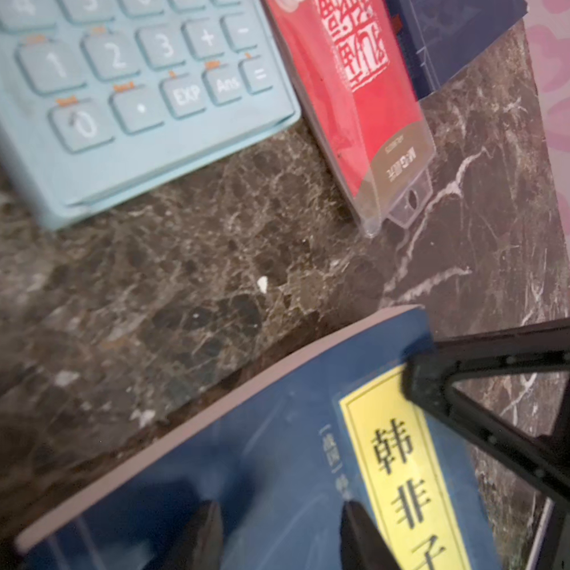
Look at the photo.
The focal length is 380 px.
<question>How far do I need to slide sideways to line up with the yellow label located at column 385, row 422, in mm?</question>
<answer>39 millimetres to the right or so.</answer>
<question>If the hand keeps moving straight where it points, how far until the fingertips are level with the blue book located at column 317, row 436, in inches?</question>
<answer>The blue book located at column 317, row 436 is 1.1 inches ahead.</answer>
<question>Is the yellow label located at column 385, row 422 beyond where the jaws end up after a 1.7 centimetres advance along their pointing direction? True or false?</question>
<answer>true</answer>
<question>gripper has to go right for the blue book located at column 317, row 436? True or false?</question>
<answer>true</answer>
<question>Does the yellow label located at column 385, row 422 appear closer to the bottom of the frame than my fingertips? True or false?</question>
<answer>False.</answer>
